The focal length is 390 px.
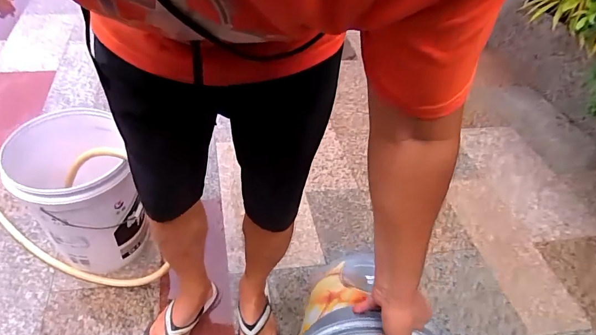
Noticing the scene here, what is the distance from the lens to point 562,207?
1.477 m

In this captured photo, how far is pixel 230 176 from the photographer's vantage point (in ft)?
4.580

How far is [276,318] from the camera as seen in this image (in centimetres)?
102.3

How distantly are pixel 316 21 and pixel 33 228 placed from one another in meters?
1.206

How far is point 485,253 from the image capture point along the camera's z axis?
1305 millimetres

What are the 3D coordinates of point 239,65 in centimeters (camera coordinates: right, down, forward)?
(-8.1, -13.7, 53.3)

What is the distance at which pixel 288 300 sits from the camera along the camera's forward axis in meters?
1.078

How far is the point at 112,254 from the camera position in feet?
3.375

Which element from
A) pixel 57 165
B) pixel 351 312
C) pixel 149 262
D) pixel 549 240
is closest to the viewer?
pixel 351 312

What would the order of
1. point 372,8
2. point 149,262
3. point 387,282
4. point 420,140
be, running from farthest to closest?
point 149,262 > point 387,282 > point 420,140 > point 372,8

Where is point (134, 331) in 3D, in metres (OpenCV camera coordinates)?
(-0.429, 0.432, 0.951)

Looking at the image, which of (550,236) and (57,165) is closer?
(57,165)

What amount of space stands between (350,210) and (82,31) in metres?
1.666

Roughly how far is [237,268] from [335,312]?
54.0 cm

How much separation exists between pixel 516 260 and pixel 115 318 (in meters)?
1.218

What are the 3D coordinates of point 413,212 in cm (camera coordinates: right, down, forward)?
(13.3, 5.4, 46.6)

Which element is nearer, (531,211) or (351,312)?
(351,312)

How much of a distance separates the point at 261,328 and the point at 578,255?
104.8cm

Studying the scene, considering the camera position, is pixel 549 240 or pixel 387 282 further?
pixel 549 240

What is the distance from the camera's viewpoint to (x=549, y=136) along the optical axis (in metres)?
1.759

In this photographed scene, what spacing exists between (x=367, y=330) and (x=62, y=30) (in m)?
2.117

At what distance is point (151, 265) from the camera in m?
1.096

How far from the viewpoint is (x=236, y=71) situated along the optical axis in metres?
0.571
